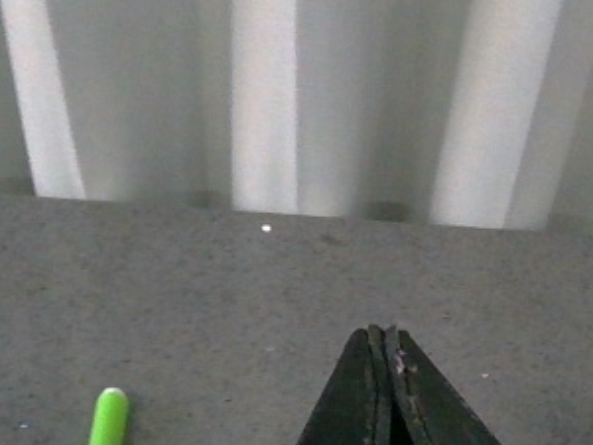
Pixel (81, 75) sits five hundred four millimetres from the camera.
The image puts pixel (430, 89) at a depth of five hundred thirty-four millimetres.
In the depth comparison of pixel (454, 197) and pixel (300, 333), the closer one is pixel (300, 333).
The scene depth at pixel (6, 203) is five hundred sixty-two millimetres.
From the viewpoint of this photo, pixel (77, 6) is four hundred seventy-seven millimetres away.
